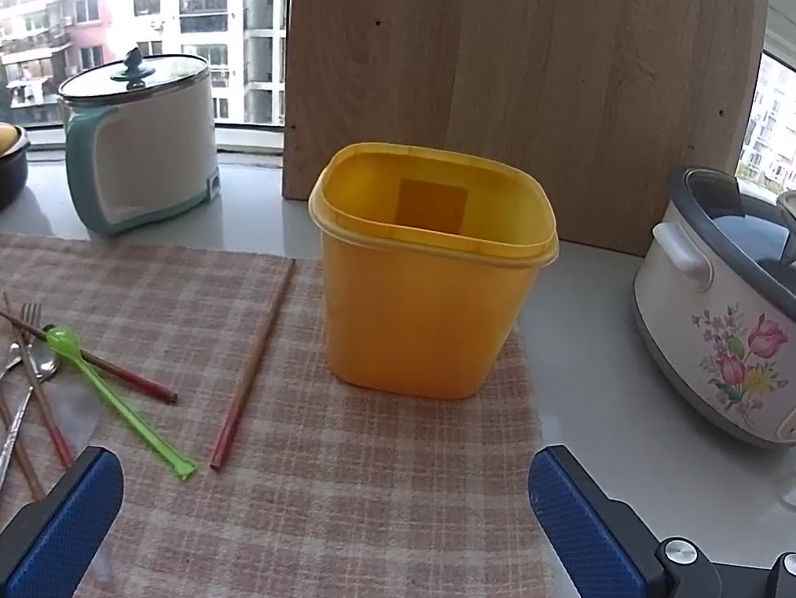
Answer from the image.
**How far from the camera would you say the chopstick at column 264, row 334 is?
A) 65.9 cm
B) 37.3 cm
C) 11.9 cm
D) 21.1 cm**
B)

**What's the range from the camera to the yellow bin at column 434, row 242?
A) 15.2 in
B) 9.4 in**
B)

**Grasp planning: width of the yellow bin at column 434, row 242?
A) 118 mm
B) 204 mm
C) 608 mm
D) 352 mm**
A)

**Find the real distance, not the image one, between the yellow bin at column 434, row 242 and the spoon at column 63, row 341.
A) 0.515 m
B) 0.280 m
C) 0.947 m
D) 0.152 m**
B)

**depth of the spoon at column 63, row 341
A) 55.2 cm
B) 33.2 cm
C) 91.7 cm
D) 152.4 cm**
B)

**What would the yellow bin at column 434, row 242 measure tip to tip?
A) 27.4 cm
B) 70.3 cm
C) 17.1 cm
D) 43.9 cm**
C)

